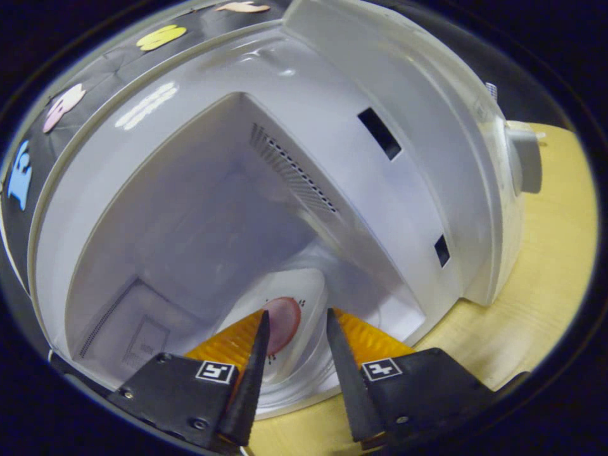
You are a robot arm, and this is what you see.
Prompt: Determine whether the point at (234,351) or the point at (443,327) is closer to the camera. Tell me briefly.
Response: The point at (234,351), it seems.

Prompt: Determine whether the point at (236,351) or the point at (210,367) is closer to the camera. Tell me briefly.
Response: The point at (210,367), it seems.

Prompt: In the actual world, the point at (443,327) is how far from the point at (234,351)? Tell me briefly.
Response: It comes to 7 inches.

